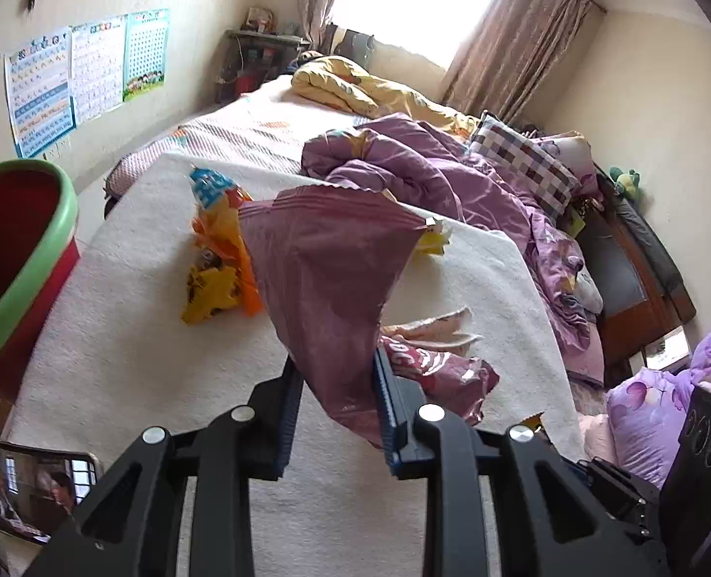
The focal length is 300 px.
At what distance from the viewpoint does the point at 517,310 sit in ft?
1.128

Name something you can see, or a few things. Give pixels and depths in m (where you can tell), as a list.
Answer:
- white blanket (145,346): 0.174 m
- phone (22,483)
- pink foil wrapper (439,371): 0.129 m
- purple quilt (439,180): 0.752 m
- crumpled pink snack bag (331,268): 0.088 m

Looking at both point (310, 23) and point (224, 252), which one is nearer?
point (224, 252)

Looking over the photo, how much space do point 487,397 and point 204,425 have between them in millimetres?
236

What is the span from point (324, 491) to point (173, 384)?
122 millimetres

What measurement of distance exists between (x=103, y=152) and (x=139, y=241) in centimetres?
179.5

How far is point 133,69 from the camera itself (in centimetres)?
104.8

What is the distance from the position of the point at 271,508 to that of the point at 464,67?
9.815ft

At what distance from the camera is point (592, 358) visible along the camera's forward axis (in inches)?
34.52

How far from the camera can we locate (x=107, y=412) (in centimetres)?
13.6

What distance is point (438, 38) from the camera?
1901 millimetres

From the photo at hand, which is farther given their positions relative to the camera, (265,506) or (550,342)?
(550,342)

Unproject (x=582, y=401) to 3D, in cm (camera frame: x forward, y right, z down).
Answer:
(80.9, 83.0, 41.7)

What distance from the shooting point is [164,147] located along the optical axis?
0.795 metres

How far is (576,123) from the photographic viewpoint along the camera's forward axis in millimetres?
1795

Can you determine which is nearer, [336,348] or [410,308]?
[336,348]

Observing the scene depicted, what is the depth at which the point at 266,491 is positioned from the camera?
150 mm

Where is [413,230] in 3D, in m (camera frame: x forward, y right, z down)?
(0.086, 0.017, -0.017)
